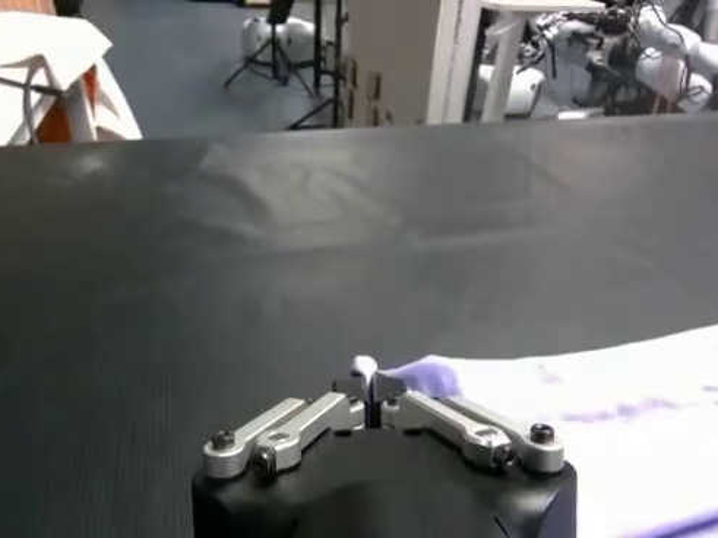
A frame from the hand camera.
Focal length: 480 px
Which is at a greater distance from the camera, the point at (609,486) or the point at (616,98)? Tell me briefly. The point at (616,98), by depth.
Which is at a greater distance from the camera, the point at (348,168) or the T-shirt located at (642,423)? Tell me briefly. The point at (348,168), by depth.
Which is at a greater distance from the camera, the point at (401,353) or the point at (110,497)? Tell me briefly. The point at (401,353), by depth.
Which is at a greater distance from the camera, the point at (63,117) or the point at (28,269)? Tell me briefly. The point at (63,117), by depth.
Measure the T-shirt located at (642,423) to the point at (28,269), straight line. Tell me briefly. It comes to 0.360m.
